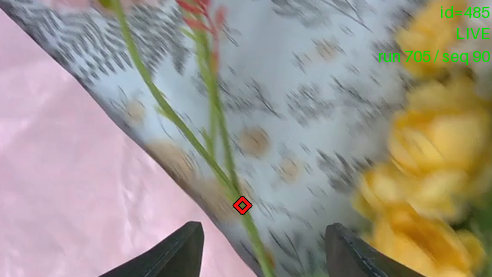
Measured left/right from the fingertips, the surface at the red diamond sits 13 millimetres left.
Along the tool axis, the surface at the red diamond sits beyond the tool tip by 55 millimetres.
